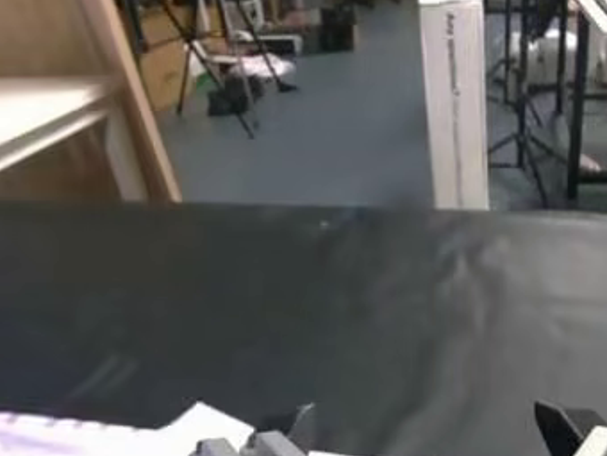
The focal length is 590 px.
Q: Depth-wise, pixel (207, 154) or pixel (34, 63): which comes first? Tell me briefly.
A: Of pixel (34, 63) and pixel (207, 154), the one nearer the lens is pixel (34, 63).
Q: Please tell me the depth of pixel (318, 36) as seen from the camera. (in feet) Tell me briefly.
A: Looking through the camera, pixel (318, 36) is about 17.0 feet away.
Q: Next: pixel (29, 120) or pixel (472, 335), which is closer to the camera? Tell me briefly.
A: Of pixel (29, 120) and pixel (472, 335), nearest the camera position is pixel (472, 335).
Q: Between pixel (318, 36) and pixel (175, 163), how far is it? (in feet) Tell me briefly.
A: distance from pixel (175, 163) to pixel (318, 36) is roughly 8.1 feet
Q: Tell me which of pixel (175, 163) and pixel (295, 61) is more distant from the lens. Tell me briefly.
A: From the camera's viewpoint, the farther of pixel (175, 163) and pixel (295, 61) is pixel (295, 61).
